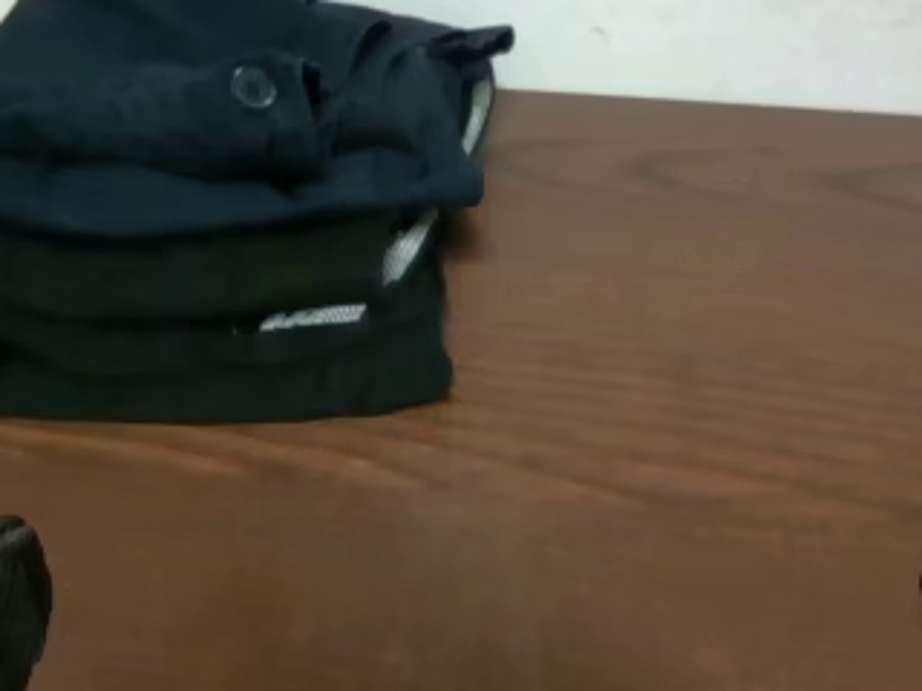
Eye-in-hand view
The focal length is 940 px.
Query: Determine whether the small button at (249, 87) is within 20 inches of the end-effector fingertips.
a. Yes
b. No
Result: a
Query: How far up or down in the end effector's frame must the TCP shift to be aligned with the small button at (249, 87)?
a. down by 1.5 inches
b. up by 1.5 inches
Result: a
